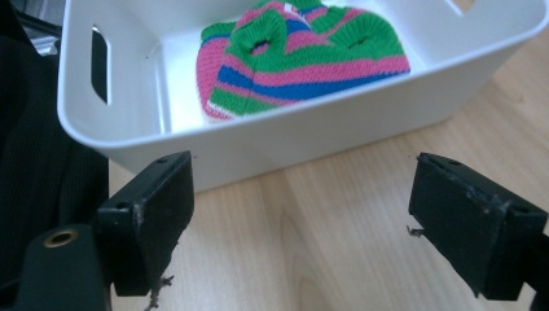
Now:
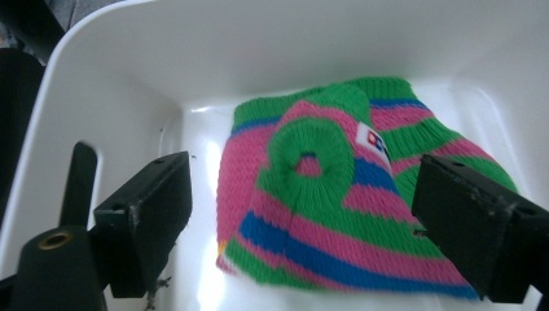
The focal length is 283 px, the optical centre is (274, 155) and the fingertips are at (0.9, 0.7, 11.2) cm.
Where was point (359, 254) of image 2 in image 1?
[302, 76]
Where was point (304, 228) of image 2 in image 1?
[264, 78]
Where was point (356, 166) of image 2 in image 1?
[287, 24]
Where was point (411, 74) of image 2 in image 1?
out of view
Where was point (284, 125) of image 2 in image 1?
[238, 28]
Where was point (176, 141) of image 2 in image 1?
[160, 63]
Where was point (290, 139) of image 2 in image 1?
[244, 37]
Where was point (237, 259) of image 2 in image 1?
[219, 100]
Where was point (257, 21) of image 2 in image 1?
out of view
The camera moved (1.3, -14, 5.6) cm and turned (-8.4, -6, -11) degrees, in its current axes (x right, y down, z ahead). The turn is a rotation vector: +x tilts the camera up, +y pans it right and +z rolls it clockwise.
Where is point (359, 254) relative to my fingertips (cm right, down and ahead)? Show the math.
Same point in image 1: (302, 76)
Lens distortion: small
Corrected for the turn = (302, 76) rotated by (8.4, 6, 11) degrees = (354, 38)
Parallax in y = 38 - 254 = -216 px
Pixels from centre = 38 - 155 = -117 px
Depth = (focal length · move down - pixels from centre · move ahead) / parallax = (283 · (-14) - (-117) · 5.6) / (-216) = (-3962 - (-655.2)) / (-216) = -3306.8 / (-216) = 15.3 cm
Right of the camera = (x - centre x) · depth / focal length = (359 - 274) · 15.3 / 283 = 4.6 cm
Down from the camera = (y - centre y) · depth / focal length = (254 - 155) · 15.3 / 283 = 5.4 cm
Offset = (right, down, depth) - fingertips = (4.6, 5.4, 15.3) - (0.9, 0.7, 11.2) = (3.7, 4.7, 4.1) cm
Is that point where the fingertips would close? no
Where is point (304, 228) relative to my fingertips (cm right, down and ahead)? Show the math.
Same point in image 1: (264, 78)
Lens distortion: small
Corrected for the turn = (264, 78) rotated by (8.4, 6, 11) degrees = (314, 33)
Parallax in y = 33 - 228 = -195 px
Pixels from centre = 33 - 155 = -122 px
Depth = (focal length · move down - pixels from centre · move ahead) / parallax = (283 · (-14) - (-122) · 5.6) / (-195) = (-3962 - (-683.2)) / (-195) = -3278.8 / (-195) = 16.8 cm
Right of the camera = (x - centre x) · depth / focal length = (304 - 274) · 16.8 / 283 = 1.8 cm
Down from the camera = (y - centre y) · depth / focal length = (228 - 155) · 16.8 / 283 = 4.3 cm
Offset = (right, down, depth) - fingertips = (1.8, 4.3, 16.8) - (0.9, 0.7, 11.2) = (0.9, 3.6, 5.6) cm
Is that point where the fingertips would close? no
